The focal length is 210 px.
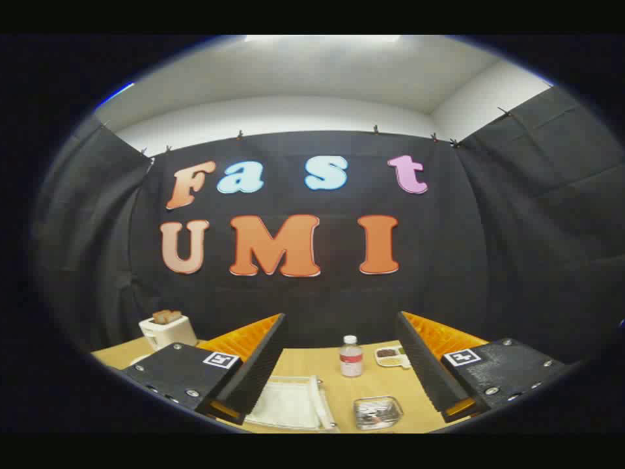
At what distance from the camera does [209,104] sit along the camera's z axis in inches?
45.23

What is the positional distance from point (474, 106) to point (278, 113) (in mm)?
1320

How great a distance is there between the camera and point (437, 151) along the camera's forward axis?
79.3 centimetres

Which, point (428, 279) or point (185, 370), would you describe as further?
point (428, 279)

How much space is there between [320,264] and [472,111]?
4.845ft

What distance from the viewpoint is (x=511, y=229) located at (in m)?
0.546

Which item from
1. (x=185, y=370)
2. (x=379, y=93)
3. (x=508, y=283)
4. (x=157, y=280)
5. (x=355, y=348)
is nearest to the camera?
(x=185, y=370)

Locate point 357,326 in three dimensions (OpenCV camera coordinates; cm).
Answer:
(15.3, 37.9, 68.8)

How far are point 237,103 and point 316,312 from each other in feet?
5.103

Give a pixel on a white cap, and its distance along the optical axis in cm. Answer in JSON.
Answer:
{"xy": [350, 340], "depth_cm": 45.3}

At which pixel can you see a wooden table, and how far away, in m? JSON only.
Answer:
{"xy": [317, 368], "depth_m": 0.524}

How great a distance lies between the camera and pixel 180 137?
1.084 meters

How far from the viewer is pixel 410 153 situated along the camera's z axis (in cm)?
79.9

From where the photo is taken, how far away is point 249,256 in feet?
2.397

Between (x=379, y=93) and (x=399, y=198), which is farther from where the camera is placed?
(x=379, y=93)

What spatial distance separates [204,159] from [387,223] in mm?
825

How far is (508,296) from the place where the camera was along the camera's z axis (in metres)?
0.521

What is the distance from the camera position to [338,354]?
24.04 inches

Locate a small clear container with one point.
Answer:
(377,412)

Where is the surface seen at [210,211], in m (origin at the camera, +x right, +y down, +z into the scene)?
(-0.397, -0.105, 0.759)
